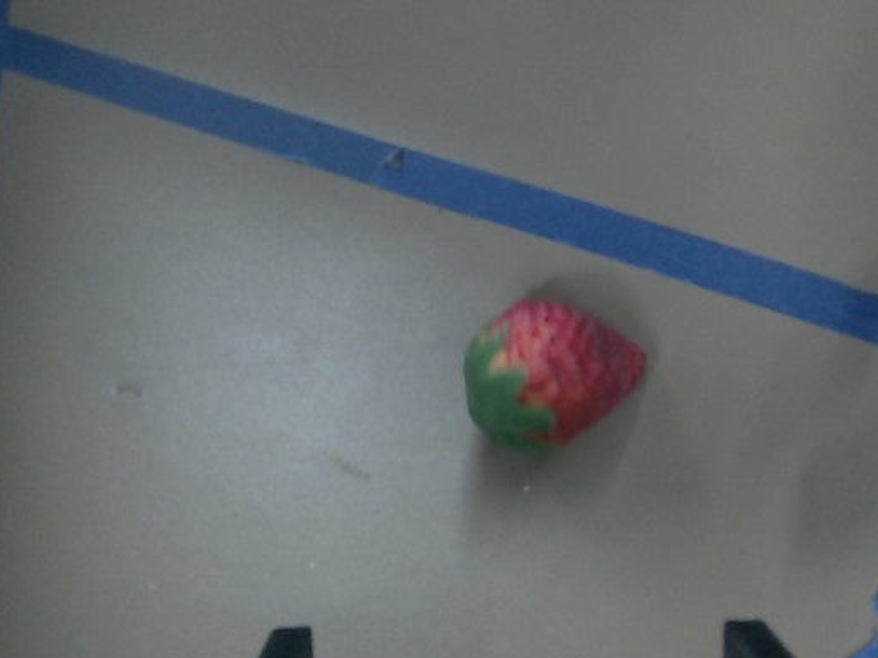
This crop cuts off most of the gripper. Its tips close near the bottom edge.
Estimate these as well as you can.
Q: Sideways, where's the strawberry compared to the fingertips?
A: Looks like 6 mm to the right.
